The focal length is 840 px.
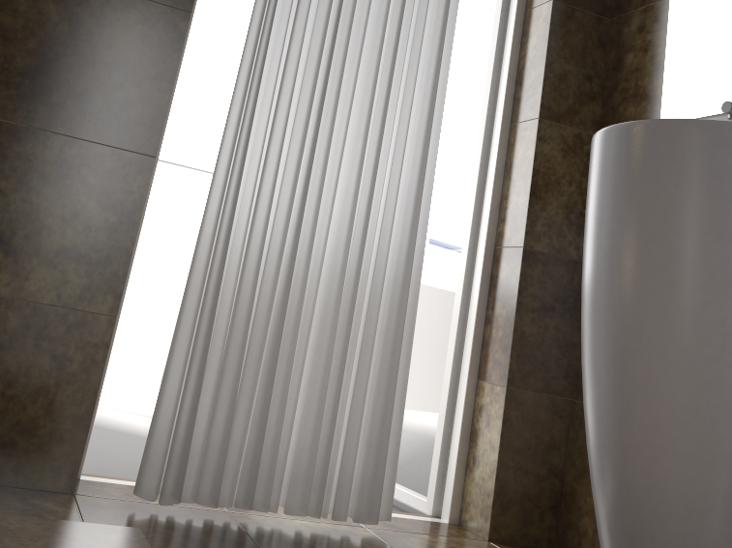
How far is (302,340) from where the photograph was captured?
199cm

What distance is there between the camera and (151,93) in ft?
6.12

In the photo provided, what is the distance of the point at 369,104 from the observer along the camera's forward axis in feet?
6.68

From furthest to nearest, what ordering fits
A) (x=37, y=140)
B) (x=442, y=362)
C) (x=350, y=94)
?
(x=442, y=362) > (x=350, y=94) > (x=37, y=140)

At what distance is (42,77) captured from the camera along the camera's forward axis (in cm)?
176

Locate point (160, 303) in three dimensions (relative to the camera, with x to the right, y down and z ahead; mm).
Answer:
(-1046, 148, 4342)

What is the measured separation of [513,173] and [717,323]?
0.98 metres

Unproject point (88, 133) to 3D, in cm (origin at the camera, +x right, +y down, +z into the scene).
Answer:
(-62, -30, 181)

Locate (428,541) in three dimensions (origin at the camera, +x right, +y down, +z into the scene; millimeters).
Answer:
(138, 590, 2108)

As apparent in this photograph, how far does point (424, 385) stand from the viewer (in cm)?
254

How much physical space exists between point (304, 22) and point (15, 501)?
1.18m

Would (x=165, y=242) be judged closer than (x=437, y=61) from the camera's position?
No

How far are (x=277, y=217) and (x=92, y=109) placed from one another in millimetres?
486

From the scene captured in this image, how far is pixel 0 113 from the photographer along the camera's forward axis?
173 centimetres

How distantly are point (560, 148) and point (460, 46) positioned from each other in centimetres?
54

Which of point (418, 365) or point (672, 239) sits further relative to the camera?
point (418, 365)

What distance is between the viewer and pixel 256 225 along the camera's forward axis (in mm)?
1918

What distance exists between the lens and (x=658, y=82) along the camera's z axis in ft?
7.19

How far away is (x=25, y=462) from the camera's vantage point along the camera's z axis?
180 centimetres

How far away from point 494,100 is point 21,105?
1.36m

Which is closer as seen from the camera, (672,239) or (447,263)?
(672,239)

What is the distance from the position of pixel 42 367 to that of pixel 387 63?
3.47 feet

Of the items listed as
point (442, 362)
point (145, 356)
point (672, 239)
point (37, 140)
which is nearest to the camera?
point (672, 239)
